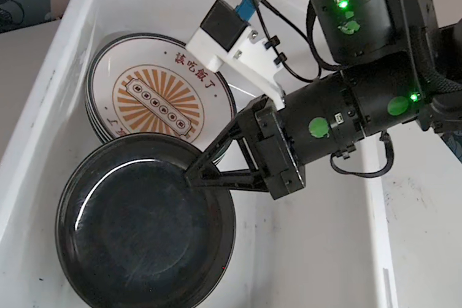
### From what you can see, is the black plate at (146, 231) too wide to fit between fingers opened to 8 centimeters?
(A) No
(B) Yes
B

### Right or left? Which way must the black plate at (146, 231) be moved for it to appear horizontally centred in the photo?
(A) left
(B) right
B

